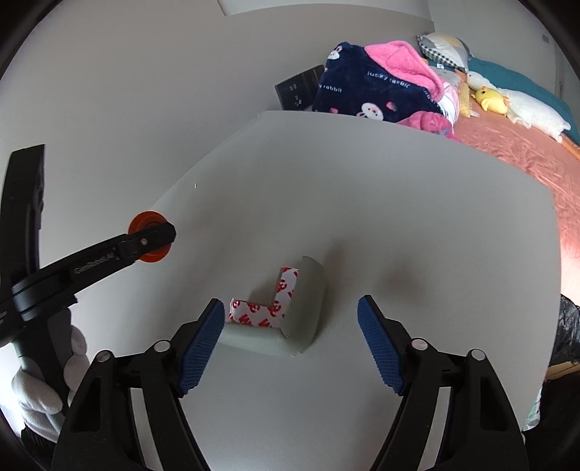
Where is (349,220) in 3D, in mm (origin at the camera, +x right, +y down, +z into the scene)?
(49, -19, 179)

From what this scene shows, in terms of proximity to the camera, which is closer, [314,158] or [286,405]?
[286,405]

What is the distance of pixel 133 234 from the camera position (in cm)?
13.1

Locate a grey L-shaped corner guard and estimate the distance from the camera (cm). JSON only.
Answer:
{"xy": [306, 312], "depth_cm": 12.5}

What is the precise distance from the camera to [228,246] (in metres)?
0.203

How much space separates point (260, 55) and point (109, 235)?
409 mm

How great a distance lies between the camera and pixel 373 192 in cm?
18.8

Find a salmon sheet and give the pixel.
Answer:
(526, 156)

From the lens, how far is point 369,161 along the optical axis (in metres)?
0.213

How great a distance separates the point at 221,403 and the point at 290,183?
0.691 feet

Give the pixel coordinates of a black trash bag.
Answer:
[569,326]

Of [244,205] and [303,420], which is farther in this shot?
[244,205]

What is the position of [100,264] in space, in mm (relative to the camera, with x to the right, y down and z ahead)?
(-102, 11, 86)

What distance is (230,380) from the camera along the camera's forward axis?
132 mm

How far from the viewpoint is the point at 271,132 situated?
12.31 inches

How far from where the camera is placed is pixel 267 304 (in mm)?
158

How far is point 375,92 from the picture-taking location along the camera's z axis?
32.6cm

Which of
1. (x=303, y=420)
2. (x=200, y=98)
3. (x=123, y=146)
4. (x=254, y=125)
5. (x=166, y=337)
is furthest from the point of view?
(x=254, y=125)

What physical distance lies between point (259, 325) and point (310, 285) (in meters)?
0.039

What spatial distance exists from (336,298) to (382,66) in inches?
17.31
